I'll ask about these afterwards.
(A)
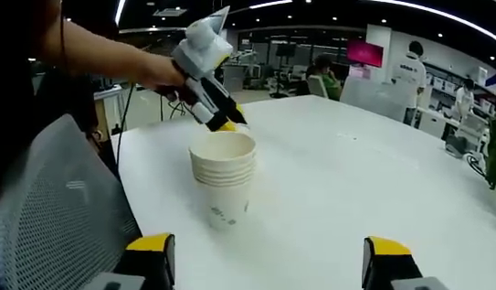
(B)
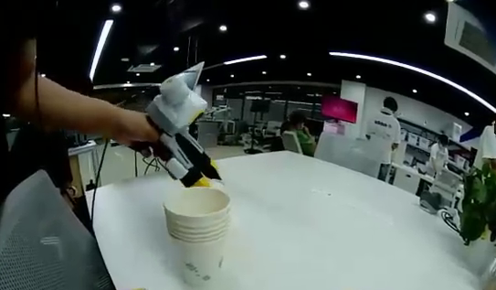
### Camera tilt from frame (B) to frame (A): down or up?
down

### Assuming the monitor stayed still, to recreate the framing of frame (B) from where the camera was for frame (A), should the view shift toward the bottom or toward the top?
toward the top

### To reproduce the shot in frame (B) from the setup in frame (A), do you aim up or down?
up

